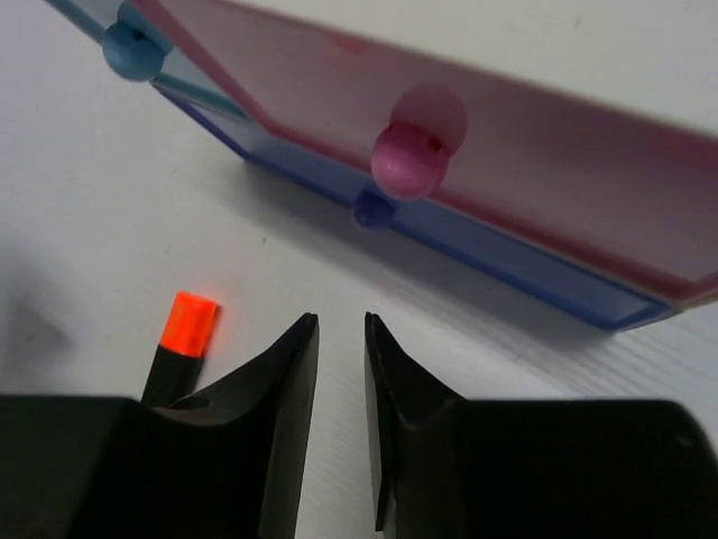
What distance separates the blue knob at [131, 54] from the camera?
around 15 cm
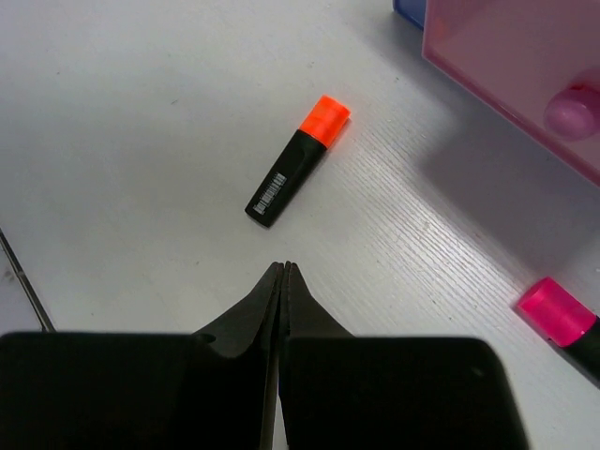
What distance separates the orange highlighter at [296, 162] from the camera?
around 27 cm
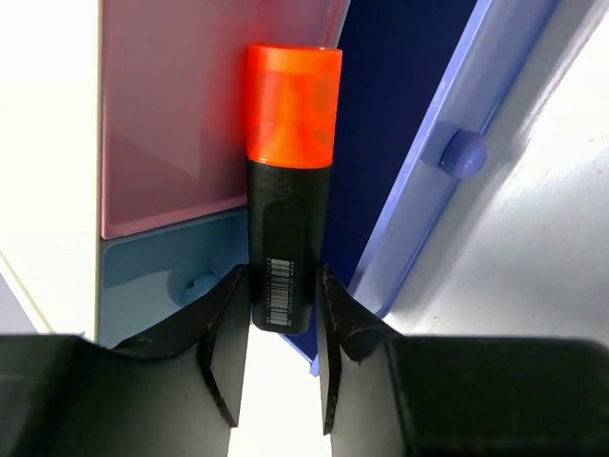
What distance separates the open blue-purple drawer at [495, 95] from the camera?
around 16 cm
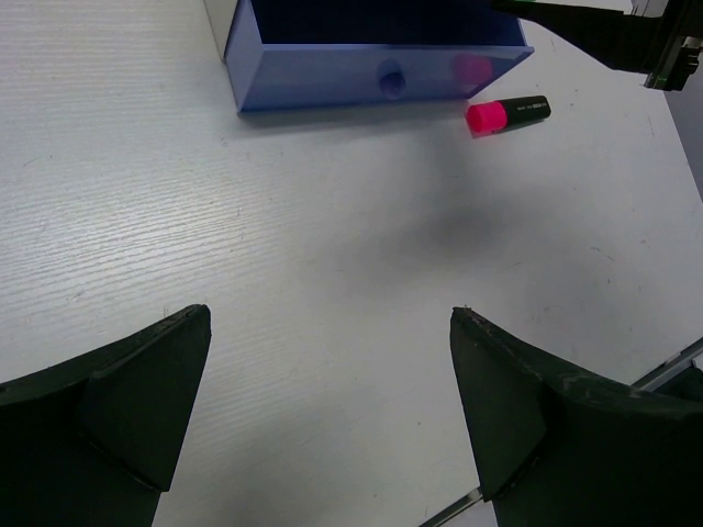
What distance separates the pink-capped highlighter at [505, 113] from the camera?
around 40 cm
